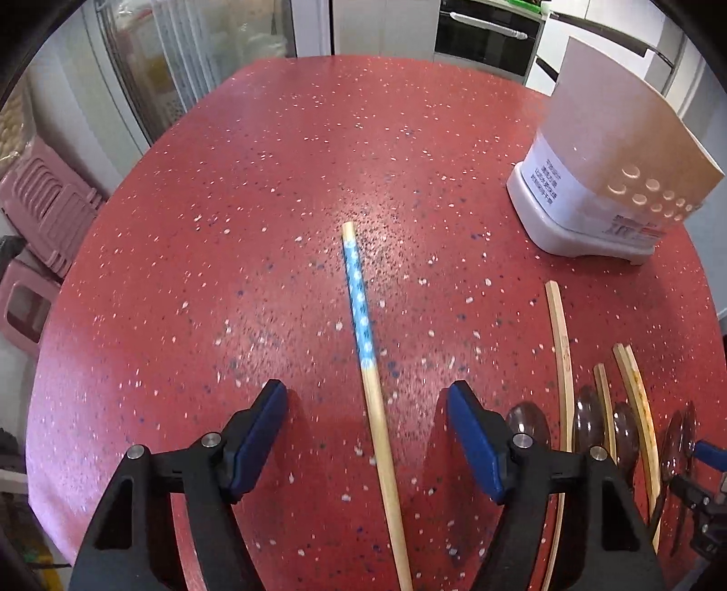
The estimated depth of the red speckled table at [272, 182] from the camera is 21 centimetres.
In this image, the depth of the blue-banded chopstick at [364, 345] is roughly 15 centimetres.
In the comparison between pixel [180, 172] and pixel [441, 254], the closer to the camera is pixel [441, 254].
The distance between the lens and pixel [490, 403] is 14 centimetres.
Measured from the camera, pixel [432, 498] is 12 centimetres away.
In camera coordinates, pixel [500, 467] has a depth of 7 centimetres.
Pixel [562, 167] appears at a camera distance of 13 centimetres.
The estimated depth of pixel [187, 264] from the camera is 18 centimetres.
